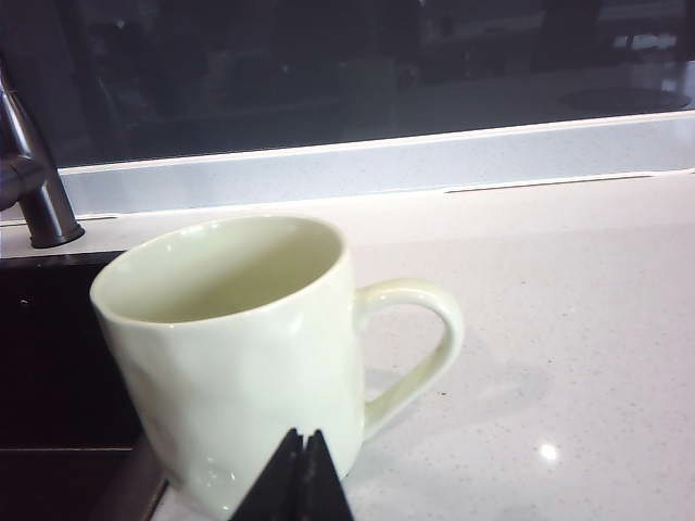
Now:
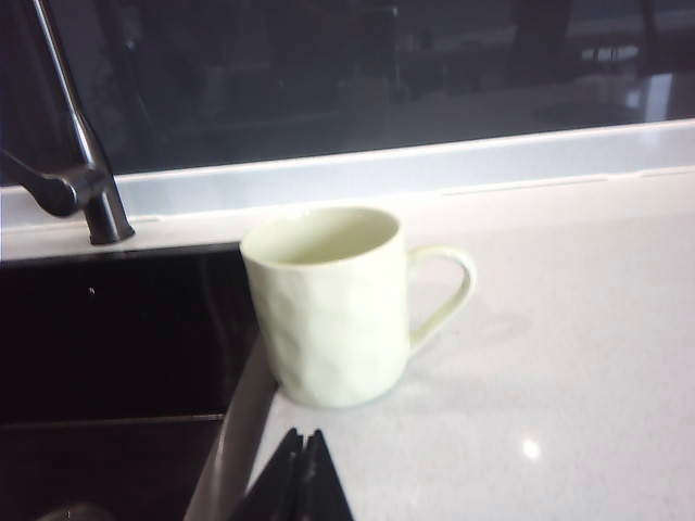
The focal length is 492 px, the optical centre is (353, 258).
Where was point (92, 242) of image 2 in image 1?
[33, 244]
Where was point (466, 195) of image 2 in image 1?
[476, 195]
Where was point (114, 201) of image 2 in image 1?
[58, 197]
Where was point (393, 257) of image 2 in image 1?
[327, 303]
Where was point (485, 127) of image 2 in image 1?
[502, 112]
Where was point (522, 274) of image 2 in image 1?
[541, 303]
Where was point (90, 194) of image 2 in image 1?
[20, 189]
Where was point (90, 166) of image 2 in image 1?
[26, 157]
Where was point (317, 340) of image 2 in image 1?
[199, 433]
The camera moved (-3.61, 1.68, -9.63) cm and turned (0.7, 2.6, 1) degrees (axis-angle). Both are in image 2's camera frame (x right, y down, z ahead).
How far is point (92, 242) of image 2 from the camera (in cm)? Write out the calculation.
Match in image 1: (33, 244)
Lens distortion: small
Corrected for the turn = (33, 244) rotated by (-0.7, -2.6, -1) degrees = (0, 256)
Parallax in x = 0 − 92 = -92 px
Pixels from centre = 0 − 353 = -353 px
Depth = (focal length × move right − pixels from centre × move ahead) ÷ parallax = (492 × (-3.61) − (-353) × (-9.63)) ÷ (-92) = (-1776.12 − 3399.39) ÷ (-92) = -5175.51 ÷ (-92) = 56.3 cm
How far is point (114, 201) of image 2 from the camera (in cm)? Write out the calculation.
Match in image 1: (58, 197)
Lens distortion: small
Corrected for the turn = (58, 197) rotated by (-0.7, -2.6, -1) degrees = (26, 207)
Parallax in x = 26 − 114 = -88 px
Pixels from centre = 26 − 353 = -327 px
Depth = (focal length × move right − pixels from centre × move ahead) ÷ parallax = (492 × (-3.61) − (-327) × (-9.63)) ÷ (-88) = (-1776.12 − 3149.01) ÷ (-88) = -4925.13 ÷ (-88) = 56.0 cm
